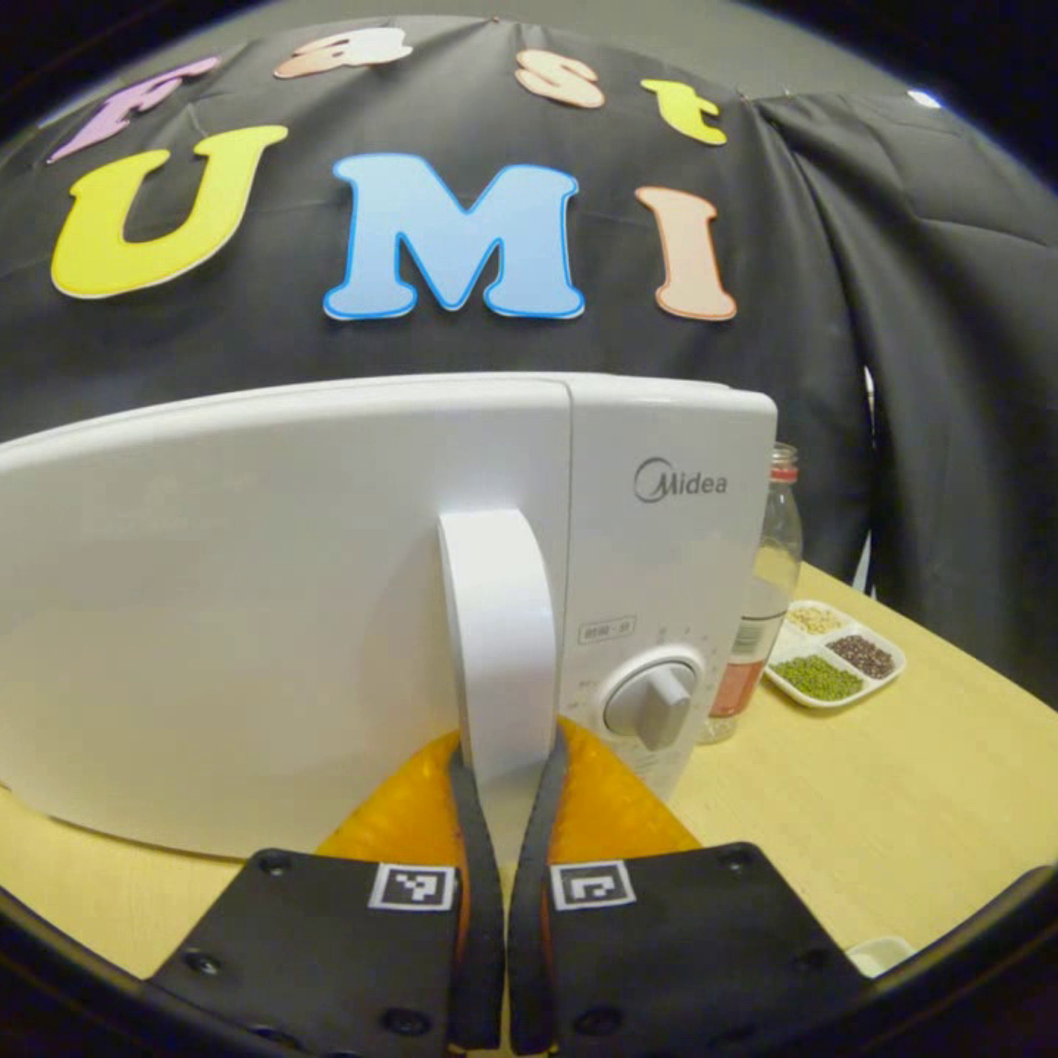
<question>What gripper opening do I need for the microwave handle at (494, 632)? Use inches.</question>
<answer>0.9</answer>
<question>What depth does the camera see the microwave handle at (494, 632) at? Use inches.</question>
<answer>3.9</answer>
